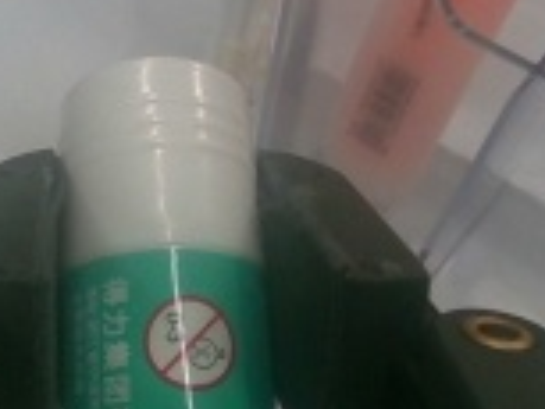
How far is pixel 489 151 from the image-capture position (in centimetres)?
13.7

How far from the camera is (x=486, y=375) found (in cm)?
7.3

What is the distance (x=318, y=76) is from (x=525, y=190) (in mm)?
40

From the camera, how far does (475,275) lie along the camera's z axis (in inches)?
6.37

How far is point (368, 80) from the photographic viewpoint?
142 millimetres

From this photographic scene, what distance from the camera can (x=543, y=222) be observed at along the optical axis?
0.141m

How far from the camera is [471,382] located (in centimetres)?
7.1

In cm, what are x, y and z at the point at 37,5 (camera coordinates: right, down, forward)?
(-7.5, -6.4, 23.9)

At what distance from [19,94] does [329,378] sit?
16.5 cm

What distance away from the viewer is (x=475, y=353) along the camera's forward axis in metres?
0.076

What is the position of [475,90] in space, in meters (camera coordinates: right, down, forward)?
(0.030, -0.018, 0.129)

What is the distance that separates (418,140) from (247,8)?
0.039 m

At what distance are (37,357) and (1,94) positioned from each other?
0.525 feet

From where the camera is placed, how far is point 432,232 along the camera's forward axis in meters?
0.159

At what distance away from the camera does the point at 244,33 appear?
15.3 cm

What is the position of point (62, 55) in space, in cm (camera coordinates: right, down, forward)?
(-6.3, -4.6, 22.8)

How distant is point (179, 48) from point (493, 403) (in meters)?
0.118
